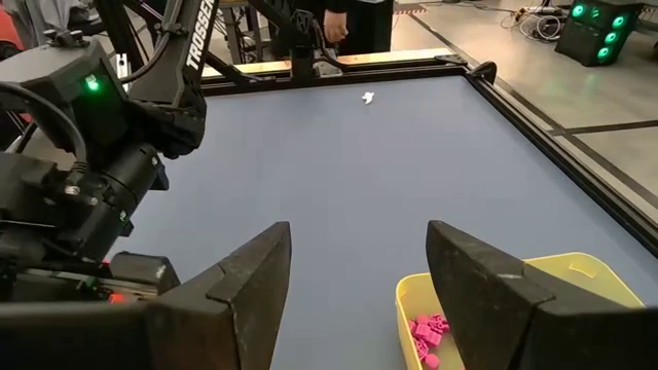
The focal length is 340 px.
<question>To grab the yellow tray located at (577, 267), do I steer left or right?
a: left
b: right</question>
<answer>b</answer>
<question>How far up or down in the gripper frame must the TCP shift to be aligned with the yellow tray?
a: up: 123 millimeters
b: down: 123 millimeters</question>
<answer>b</answer>
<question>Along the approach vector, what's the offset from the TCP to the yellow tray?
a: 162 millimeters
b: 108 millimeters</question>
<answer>a</answer>
